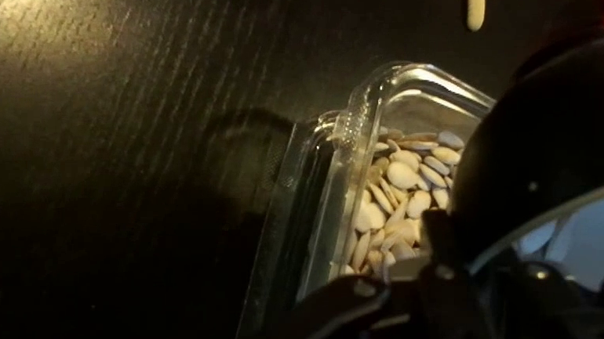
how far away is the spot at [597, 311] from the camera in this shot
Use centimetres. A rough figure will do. 10
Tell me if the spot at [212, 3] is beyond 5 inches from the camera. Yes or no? Yes.
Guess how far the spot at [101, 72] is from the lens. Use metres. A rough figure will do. 0.26
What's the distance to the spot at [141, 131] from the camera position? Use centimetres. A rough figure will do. 27
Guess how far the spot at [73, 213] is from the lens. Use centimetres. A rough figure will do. 25
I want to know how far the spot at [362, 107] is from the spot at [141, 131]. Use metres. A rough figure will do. 0.10
